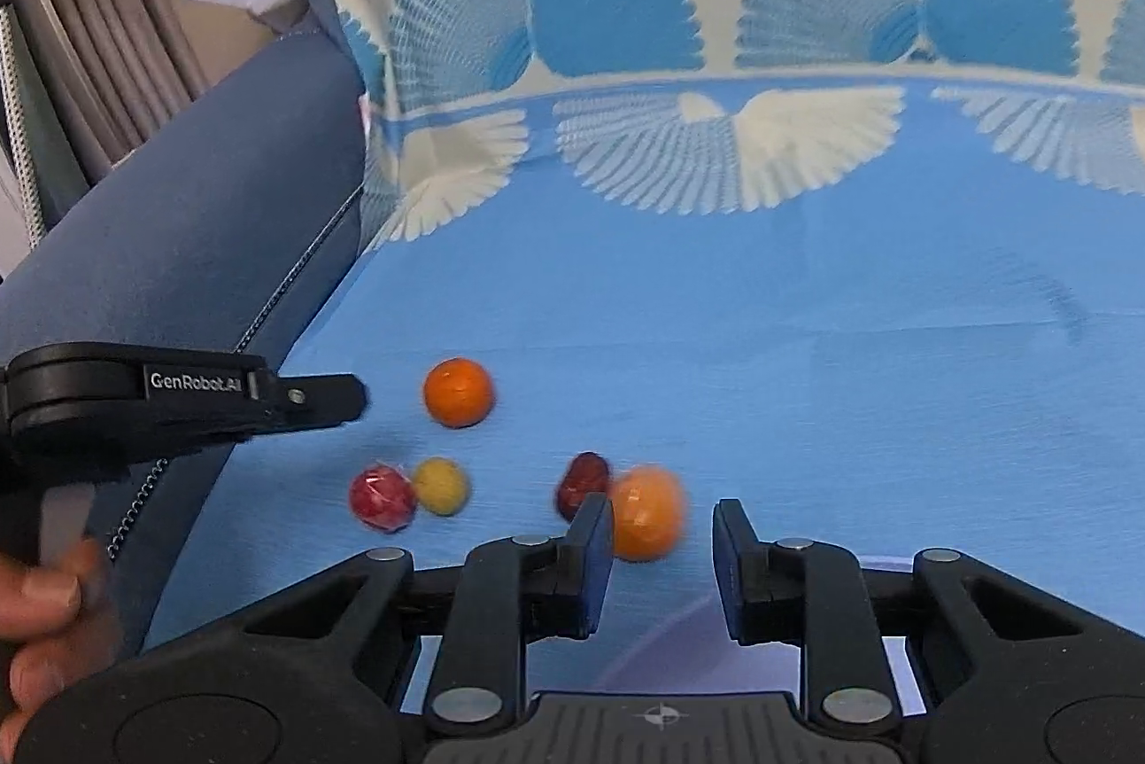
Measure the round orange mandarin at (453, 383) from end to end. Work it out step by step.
Actual size ≈ 3.7 cm
Edges: (442, 361), (474, 425)
Size in the image = √((474 − 442)² + (425 − 361)²) = 72 px
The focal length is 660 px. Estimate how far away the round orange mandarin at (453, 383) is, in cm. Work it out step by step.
Distance = focal length × actual size / size in the image = 660 × 3.7 / 72 = 33.9 cm
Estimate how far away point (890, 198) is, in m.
0.384
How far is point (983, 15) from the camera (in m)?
0.412
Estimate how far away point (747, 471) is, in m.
0.284
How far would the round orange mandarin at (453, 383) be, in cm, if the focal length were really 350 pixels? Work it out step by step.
Distance = focal length × actual size / size in the image = 350 × 3.7 / 72 = 18.0 cm
